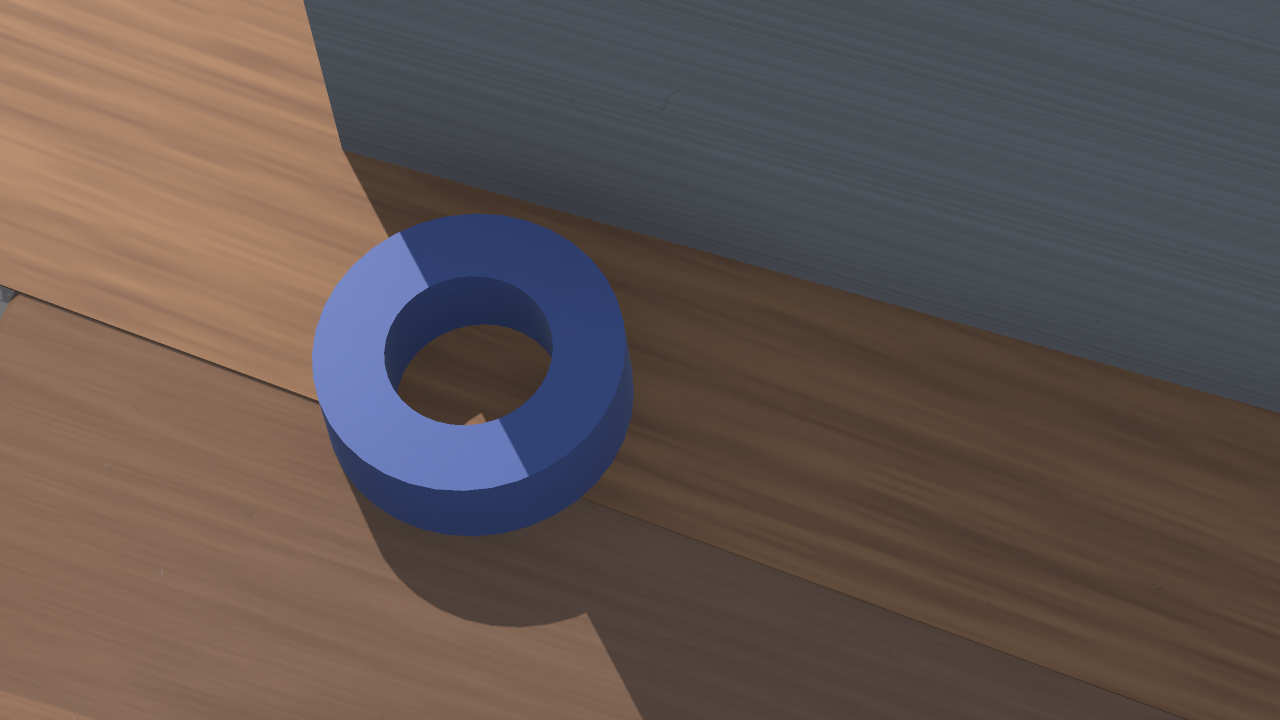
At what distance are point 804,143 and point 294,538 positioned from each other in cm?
12.4

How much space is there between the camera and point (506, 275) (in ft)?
3.13

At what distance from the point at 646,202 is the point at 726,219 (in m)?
0.02

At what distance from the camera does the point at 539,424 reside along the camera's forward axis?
3.078 feet

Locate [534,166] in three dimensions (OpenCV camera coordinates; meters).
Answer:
(-0.020, -0.037, 0.970)

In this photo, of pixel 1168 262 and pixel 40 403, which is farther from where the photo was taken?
pixel 40 403

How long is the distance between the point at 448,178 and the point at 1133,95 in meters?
0.17

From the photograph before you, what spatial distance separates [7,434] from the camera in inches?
38.16

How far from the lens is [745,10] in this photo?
889 millimetres

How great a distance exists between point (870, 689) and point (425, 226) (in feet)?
0.41

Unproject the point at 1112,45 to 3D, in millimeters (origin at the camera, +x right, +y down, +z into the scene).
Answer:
(80, -54, 855)

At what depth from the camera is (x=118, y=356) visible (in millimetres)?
975

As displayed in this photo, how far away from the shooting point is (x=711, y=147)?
93.8cm

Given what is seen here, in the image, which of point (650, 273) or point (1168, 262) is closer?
point (1168, 262)

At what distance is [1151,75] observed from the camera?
0.86 metres

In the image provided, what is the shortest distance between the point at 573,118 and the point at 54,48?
12.4 cm

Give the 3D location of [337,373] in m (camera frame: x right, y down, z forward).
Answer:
(-0.057, 0.003, 0.947)

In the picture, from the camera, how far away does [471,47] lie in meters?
0.94

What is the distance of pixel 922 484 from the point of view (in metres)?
0.95

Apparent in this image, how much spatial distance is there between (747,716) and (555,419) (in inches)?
2.60
